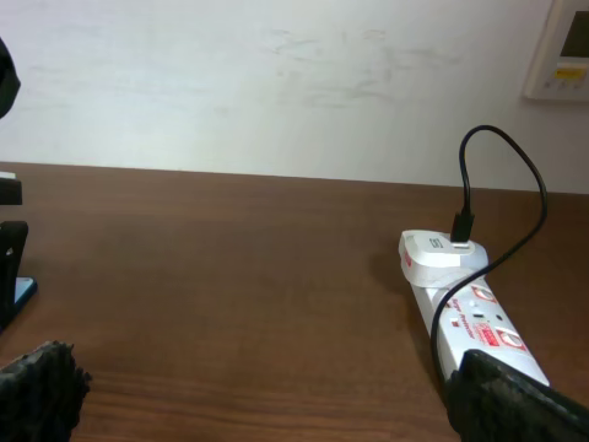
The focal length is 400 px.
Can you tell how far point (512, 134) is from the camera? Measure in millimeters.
602 mm
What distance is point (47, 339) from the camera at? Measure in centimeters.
30.8 cm
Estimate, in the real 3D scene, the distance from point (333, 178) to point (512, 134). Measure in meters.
0.268 m
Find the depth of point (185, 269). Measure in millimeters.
405 mm
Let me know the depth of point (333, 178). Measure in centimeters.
63.3 cm
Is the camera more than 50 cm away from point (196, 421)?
No
